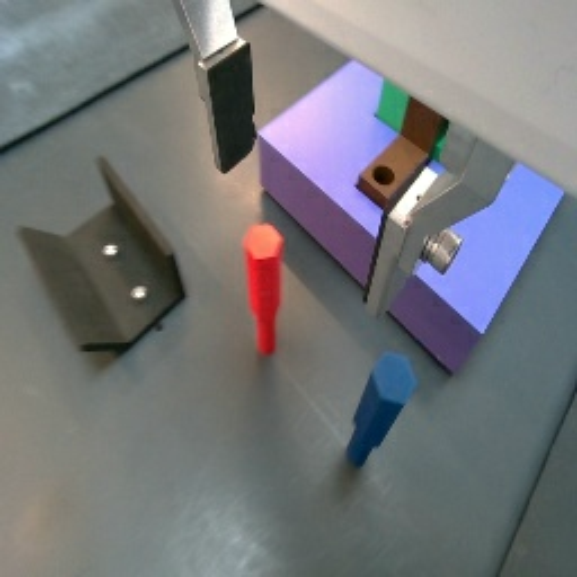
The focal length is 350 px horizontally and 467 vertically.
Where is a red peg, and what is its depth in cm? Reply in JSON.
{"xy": [262, 244], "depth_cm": 21.4}
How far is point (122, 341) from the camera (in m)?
0.285
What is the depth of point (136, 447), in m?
0.258
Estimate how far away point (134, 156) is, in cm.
39.9
